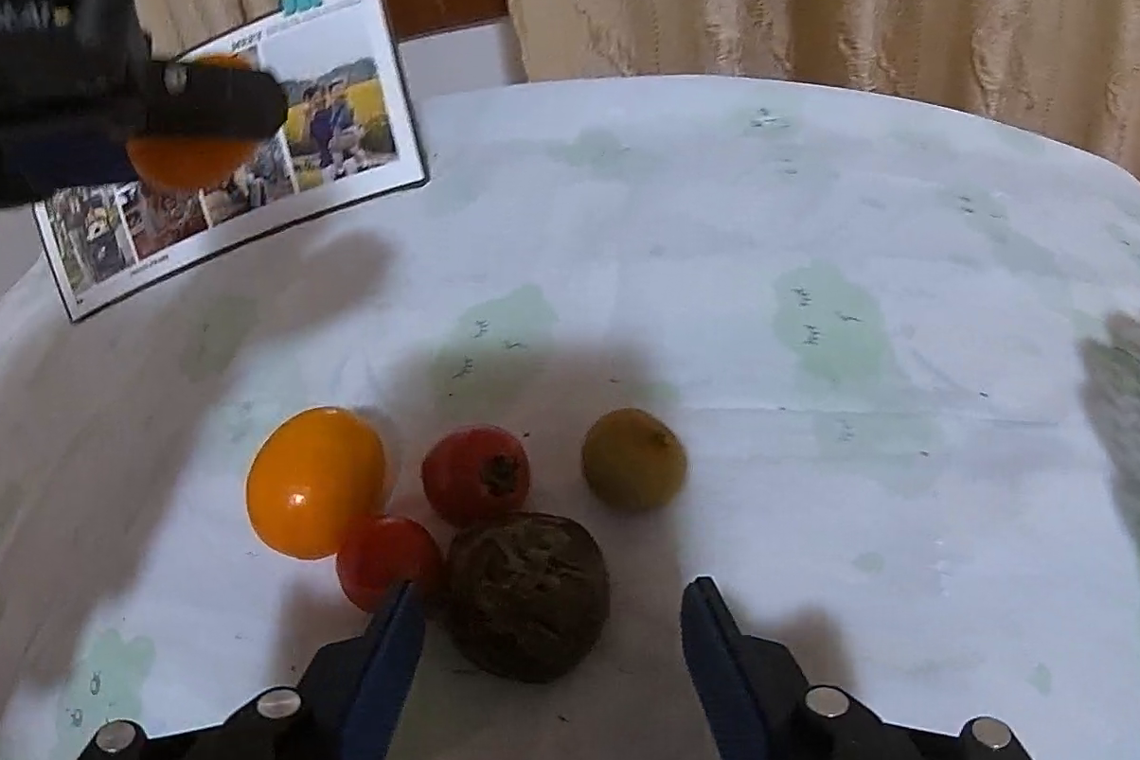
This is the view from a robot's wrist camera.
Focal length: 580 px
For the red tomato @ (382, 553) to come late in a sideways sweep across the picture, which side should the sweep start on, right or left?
Right.

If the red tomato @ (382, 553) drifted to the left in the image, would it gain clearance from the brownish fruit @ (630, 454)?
Yes.

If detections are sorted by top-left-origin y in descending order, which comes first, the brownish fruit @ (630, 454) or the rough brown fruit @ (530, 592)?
The rough brown fruit.

